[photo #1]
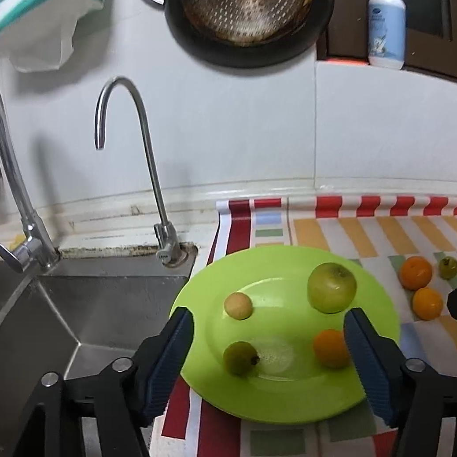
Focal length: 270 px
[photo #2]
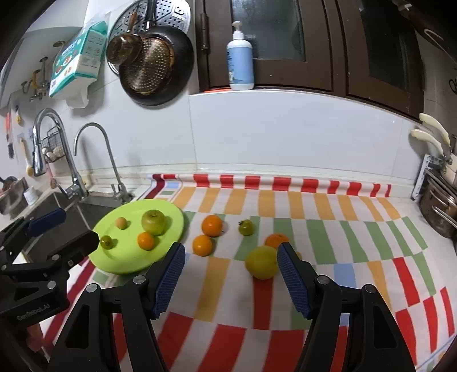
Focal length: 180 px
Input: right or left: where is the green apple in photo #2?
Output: left
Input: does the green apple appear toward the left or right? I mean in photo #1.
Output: right
